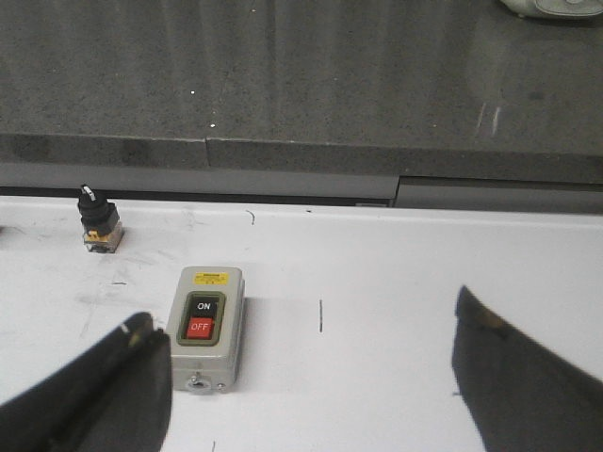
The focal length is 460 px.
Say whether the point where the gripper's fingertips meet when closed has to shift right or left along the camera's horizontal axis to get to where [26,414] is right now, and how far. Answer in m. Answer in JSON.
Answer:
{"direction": "left", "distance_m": 0.045}

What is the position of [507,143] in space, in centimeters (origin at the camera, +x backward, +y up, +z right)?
(-51.5, 7.9, 23.0)

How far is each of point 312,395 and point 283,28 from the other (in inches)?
23.25

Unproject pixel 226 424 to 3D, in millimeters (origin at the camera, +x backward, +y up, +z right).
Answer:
(-369, -165, -57)

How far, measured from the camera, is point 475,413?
0.103 m

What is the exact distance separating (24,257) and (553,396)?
536 millimetres

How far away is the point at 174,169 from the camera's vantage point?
53.7 centimetres

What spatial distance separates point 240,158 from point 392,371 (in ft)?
0.896

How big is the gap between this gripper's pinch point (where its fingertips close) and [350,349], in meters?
0.322

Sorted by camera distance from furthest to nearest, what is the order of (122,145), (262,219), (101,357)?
(262,219)
(122,145)
(101,357)

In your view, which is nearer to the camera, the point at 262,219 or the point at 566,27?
the point at 262,219

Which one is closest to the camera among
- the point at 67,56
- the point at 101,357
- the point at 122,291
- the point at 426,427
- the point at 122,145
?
the point at 101,357

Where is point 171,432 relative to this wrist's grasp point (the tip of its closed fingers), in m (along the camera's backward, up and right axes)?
(-0.247, -0.137, -0.101)

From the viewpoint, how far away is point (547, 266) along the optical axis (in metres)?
0.507

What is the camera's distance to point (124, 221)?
0.541m

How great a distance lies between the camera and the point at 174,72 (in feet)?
2.065

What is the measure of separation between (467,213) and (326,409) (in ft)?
1.014

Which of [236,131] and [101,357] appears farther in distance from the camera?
[236,131]

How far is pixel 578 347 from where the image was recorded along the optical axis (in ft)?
1.413

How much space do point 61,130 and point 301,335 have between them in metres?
0.340

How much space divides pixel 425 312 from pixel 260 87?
346 millimetres

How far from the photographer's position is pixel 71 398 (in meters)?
0.076

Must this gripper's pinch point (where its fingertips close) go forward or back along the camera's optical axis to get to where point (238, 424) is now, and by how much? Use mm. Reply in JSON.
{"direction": "forward", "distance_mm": 253}

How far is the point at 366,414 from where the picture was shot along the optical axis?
0.378m

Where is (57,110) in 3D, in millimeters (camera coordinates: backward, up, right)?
(-542, 121, -279)

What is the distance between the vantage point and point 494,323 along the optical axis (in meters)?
0.099
